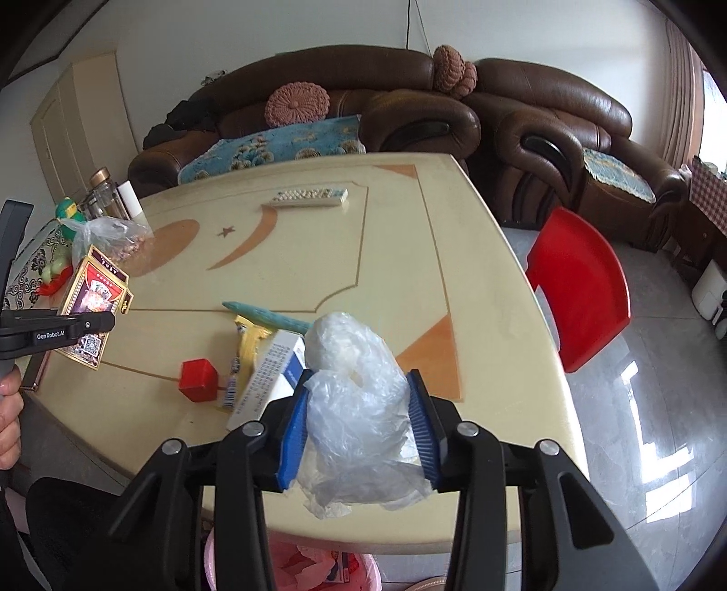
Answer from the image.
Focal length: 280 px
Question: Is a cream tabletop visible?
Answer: yes

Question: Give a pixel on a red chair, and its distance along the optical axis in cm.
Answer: <586, 291>, 34 cm

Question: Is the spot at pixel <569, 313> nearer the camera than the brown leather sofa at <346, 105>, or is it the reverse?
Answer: spot at pixel <569, 313>

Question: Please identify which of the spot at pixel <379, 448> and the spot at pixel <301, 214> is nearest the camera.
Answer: spot at pixel <379, 448>

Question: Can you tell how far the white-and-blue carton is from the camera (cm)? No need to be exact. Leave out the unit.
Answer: 18

